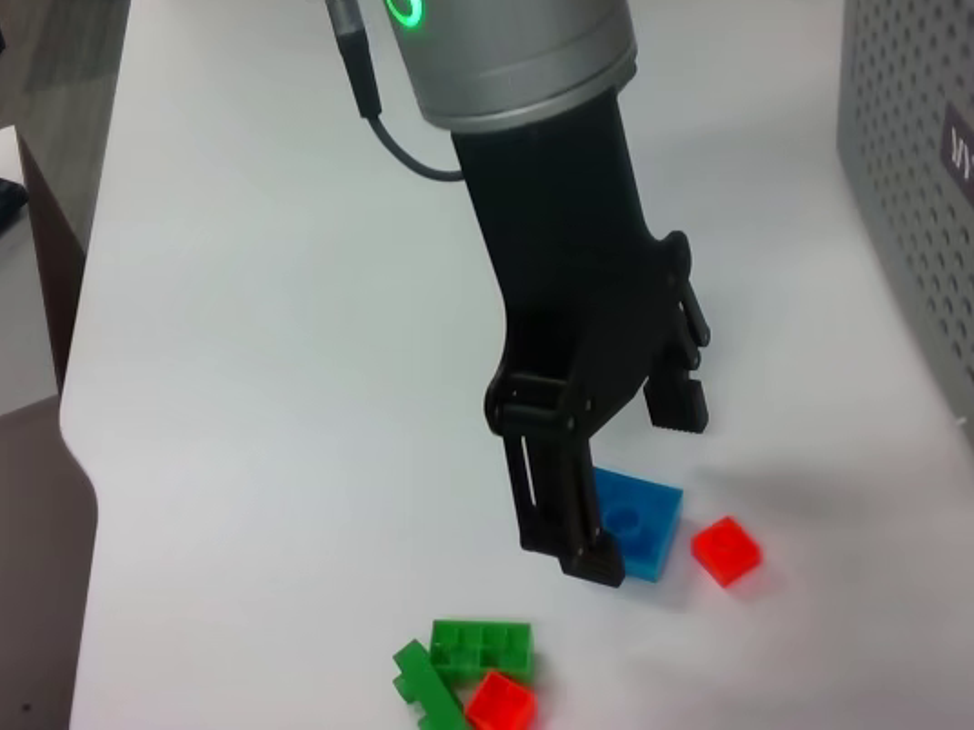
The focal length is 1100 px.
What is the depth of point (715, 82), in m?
0.526
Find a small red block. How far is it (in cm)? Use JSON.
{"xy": [724, 549], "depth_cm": 35.3}
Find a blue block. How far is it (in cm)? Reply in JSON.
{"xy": [642, 527], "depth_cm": 36.3}
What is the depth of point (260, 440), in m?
0.435
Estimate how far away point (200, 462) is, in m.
0.434
